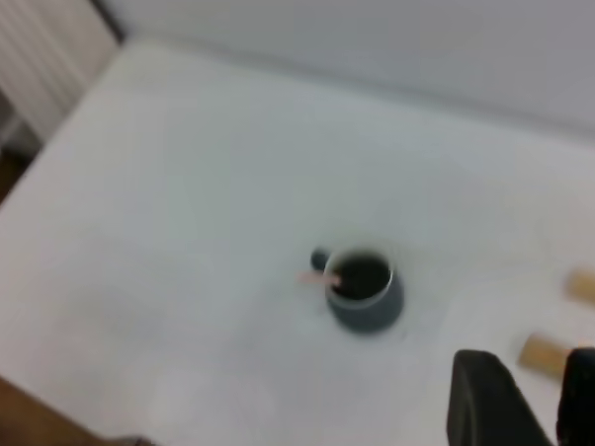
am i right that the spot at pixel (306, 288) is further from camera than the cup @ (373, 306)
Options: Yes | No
Yes
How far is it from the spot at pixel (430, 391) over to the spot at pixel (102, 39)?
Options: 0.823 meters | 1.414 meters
0.823 meters
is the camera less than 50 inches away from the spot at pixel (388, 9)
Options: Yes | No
Yes
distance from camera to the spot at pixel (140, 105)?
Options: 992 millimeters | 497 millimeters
992 millimeters
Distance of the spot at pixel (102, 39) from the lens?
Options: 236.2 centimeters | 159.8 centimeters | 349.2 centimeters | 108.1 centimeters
108.1 centimeters
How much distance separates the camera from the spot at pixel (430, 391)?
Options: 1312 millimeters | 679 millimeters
679 millimeters
